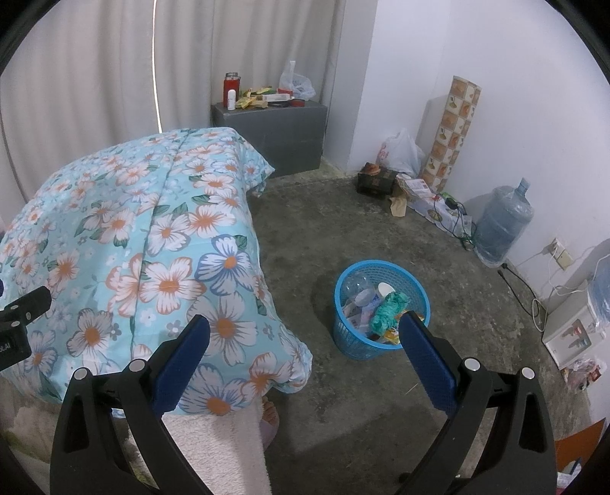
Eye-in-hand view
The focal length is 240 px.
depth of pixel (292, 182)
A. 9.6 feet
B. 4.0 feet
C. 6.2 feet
B
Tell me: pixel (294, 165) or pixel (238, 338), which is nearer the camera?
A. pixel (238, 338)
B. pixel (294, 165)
A
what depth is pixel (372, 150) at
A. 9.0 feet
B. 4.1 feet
B
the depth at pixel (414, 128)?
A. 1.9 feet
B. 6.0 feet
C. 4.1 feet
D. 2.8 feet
C
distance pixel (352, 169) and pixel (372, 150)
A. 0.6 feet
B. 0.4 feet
A
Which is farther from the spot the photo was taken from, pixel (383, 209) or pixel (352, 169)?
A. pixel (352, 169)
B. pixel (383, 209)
A
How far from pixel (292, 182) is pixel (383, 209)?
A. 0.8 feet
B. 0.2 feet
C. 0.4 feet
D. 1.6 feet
D
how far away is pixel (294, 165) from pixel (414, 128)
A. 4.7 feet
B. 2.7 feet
B
